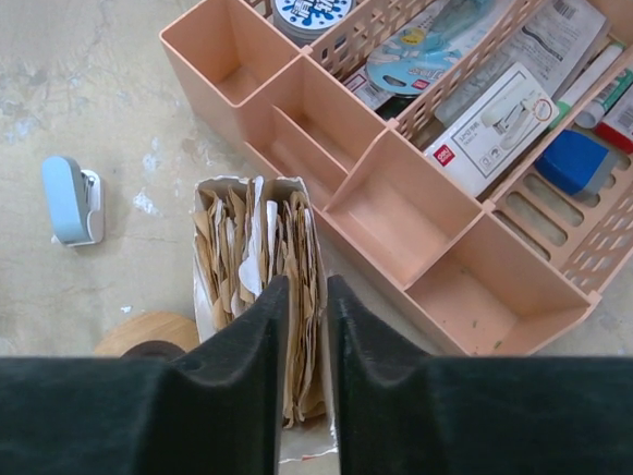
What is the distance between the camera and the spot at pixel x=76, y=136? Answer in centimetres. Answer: Roughly 37.0 centimetres from the viewpoint.
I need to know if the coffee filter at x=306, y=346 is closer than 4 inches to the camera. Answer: no
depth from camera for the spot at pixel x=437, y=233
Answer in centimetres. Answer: 32.2 centimetres or so.
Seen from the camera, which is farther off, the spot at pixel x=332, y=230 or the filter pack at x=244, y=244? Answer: Farther: the spot at pixel x=332, y=230
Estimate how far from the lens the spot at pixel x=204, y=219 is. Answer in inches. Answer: Close to 8.4 inches.
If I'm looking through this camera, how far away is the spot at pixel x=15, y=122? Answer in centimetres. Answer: About 37.2 centimetres from the camera.
